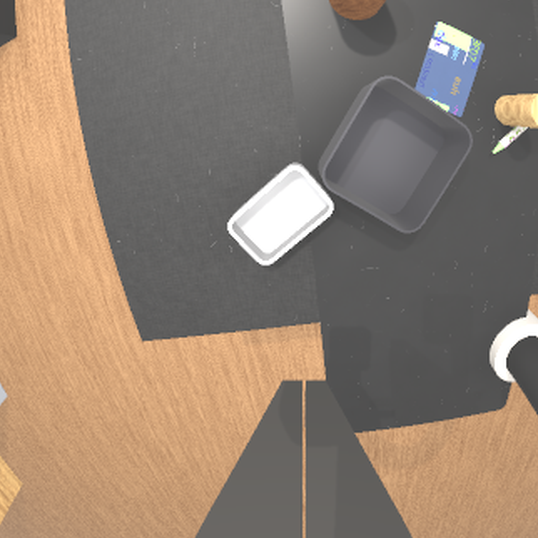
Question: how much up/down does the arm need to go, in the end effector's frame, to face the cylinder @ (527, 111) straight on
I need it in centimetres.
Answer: up: 10.4cm

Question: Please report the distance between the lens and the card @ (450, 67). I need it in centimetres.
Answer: approx. 28.8cm

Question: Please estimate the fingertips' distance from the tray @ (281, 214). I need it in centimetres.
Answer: approx. 26.9cm

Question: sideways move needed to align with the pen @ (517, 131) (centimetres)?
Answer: right: 21.6cm

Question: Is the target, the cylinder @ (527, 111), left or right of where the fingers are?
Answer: right

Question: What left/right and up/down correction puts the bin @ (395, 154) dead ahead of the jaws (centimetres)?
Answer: right: 8.7cm, up: 4.6cm

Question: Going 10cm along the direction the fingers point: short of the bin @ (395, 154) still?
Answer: yes

